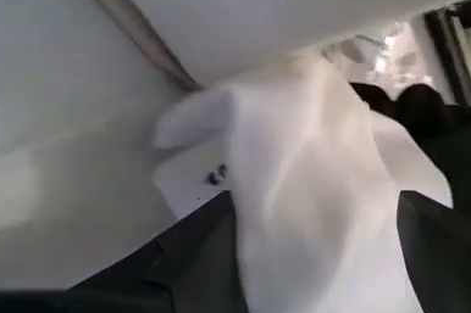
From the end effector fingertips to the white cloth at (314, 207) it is 0.4 centimetres.
